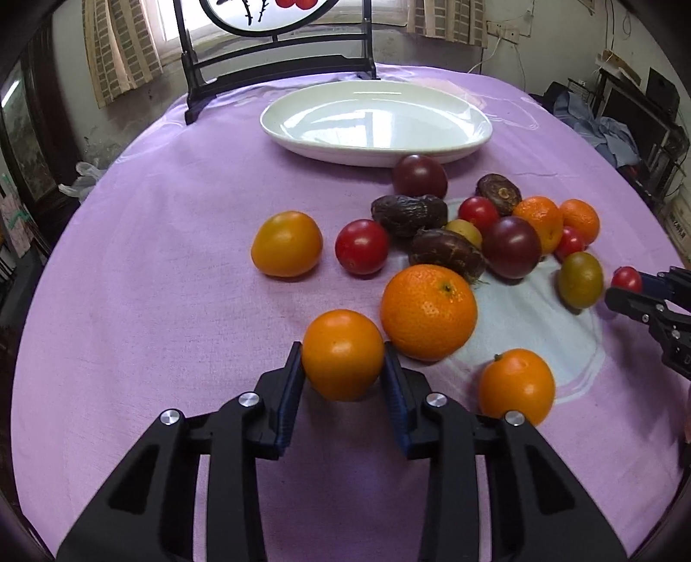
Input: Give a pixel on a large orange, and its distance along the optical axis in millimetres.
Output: (x=429, y=311), 101 millimetres
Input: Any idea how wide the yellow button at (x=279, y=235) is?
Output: I'd need a view that shows the yellow button, and this one doesn't.
